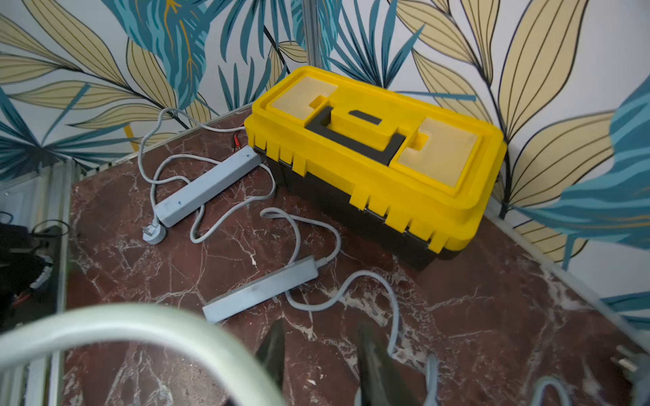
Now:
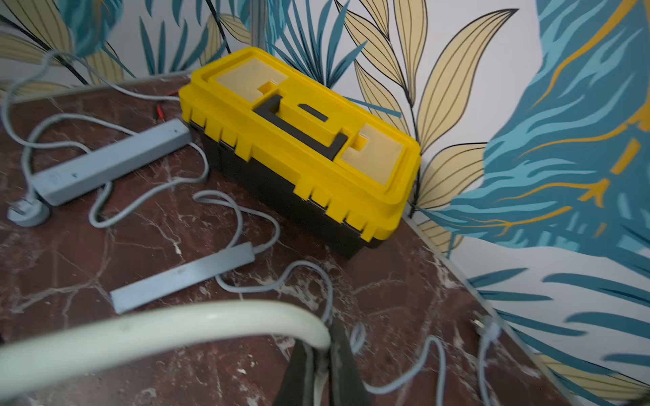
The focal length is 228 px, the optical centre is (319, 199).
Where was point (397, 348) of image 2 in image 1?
[493, 383]
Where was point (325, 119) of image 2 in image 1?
[378, 121]
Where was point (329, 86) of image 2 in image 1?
[386, 84]
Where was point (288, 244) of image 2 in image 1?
[352, 254]
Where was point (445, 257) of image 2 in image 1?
[560, 269]
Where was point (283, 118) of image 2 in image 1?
[335, 129]
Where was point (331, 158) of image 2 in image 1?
[386, 163]
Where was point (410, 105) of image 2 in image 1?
[487, 83]
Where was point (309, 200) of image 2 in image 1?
[366, 210]
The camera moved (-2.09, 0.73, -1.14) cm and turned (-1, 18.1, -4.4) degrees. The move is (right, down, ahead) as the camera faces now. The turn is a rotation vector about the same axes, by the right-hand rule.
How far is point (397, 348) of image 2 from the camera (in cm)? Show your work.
Match in image 1: (493, 383)
Lens distortion: small, but non-square pixels can throw off triangulation
Estimated depth: about 36.6 cm
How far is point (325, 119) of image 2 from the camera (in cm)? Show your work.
Match in image 1: (378, 121)
Lens distortion: small
Corrected for the turn = (378, 121) rotated by (1, -18.1, 4.4) degrees = (311, 121)
Shift in x = 311 - 325 = -14 px
Pixels from centre = 311 - 319 = -8 px
Depth = (focal length * move right - pixels from centre * move ahead) / shift = (228 * (-2.09) - (-8) * (-1.14)) / (-14) = (-476.52 - 9.12) / (-14) = -485.64 / (-14) = 34.7 cm
